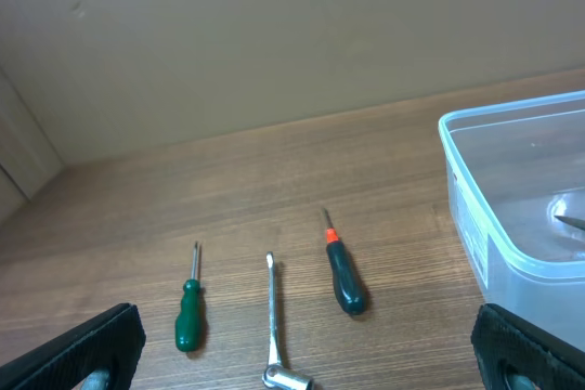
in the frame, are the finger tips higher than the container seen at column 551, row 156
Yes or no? no
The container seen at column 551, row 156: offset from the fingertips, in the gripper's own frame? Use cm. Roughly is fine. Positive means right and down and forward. (22, 3, 23)
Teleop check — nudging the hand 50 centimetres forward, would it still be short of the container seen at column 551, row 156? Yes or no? no
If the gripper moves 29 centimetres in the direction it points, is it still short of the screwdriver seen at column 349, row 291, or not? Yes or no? no
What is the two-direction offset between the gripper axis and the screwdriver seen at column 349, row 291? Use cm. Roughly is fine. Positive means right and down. (3, 12)
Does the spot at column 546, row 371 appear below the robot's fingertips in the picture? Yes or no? yes
